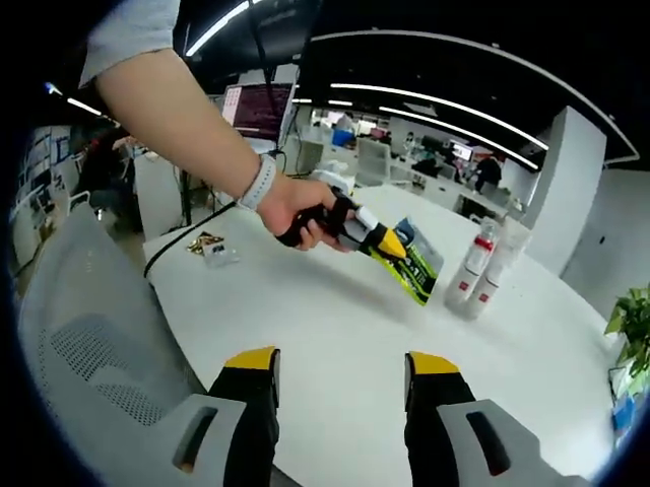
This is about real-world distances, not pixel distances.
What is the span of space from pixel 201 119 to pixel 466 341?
468 mm

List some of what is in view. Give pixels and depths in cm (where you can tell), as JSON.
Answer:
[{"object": "grey short sleeve", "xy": [127, 36]}, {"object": "flat packet", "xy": [414, 262], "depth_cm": 29.6}, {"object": "table", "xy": [335, 335], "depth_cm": 25.6}]

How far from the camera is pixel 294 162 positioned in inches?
136.93

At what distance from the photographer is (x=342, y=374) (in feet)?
0.69

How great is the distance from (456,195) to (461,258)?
1.91 metres

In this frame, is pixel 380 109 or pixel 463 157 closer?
pixel 463 157

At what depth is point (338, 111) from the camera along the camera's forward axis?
4.73 meters

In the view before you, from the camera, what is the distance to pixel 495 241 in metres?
0.29

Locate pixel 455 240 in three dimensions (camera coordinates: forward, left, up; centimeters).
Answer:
(63.1, -38.1, 4.3)

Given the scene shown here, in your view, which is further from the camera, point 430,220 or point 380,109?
point 380,109

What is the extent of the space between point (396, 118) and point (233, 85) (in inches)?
211.60

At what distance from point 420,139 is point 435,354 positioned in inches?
226.17

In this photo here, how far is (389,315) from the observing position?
12.02 inches

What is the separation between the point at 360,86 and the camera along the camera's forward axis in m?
4.02

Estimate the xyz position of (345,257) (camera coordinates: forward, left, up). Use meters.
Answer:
(0.414, -0.013, -0.006)

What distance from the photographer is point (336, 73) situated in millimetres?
3787

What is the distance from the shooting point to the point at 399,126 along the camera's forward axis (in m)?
4.74
